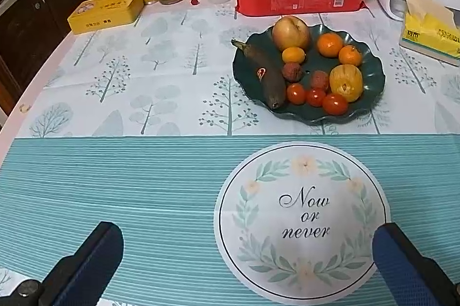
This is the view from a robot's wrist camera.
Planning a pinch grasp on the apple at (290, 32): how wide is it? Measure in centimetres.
6.3 cm

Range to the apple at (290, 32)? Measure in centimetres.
45.8 cm

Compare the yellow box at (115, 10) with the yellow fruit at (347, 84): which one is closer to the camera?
the yellow fruit

